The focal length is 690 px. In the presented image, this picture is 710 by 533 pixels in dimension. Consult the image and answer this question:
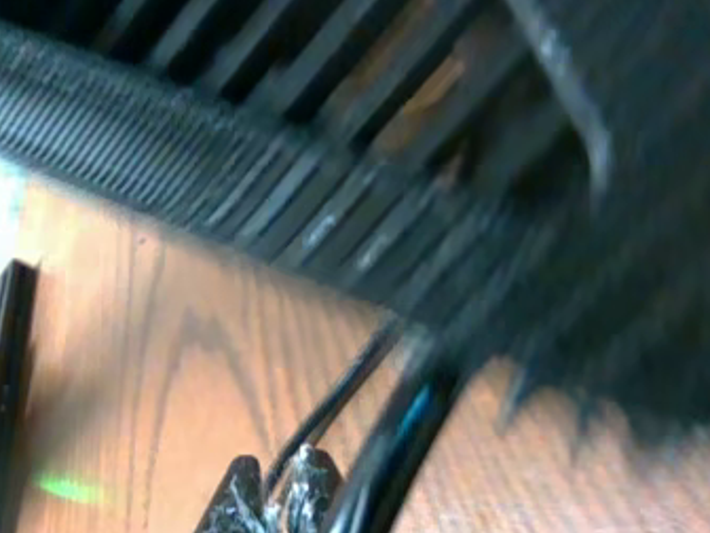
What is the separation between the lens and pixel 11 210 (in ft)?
3.011

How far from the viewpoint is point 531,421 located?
0.583 ft

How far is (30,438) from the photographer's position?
15.18 inches

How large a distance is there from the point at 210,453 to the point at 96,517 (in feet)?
0.260

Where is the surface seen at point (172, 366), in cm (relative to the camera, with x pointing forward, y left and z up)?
(31.2, 8.6, -4.7)

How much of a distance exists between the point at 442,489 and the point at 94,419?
0.731 ft

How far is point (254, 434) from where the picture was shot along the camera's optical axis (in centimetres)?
24.8

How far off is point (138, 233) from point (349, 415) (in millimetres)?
250

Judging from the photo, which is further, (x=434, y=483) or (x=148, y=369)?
(x=148, y=369)

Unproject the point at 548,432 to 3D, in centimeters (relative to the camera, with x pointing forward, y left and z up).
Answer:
(17.3, -4.6, -4.0)

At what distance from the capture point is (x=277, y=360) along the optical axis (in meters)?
0.260

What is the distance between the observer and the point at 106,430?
1.073ft

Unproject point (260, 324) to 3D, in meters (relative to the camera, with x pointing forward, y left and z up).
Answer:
(0.279, 0.039, -0.024)

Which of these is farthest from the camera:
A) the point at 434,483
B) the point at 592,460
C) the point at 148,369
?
the point at 148,369

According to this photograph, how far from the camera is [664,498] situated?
149mm

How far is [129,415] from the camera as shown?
0.317 metres

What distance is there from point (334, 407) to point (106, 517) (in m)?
0.135

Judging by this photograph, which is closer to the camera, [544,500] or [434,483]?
[544,500]

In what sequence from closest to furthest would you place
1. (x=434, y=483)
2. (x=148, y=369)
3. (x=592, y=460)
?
(x=592, y=460) → (x=434, y=483) → (x=148, y=369)

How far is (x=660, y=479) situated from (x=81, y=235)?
1.455 ft

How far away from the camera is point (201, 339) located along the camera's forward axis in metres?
0.305

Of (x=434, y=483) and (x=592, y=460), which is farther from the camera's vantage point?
(x=434, y=483)

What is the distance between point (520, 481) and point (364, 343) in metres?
0.076
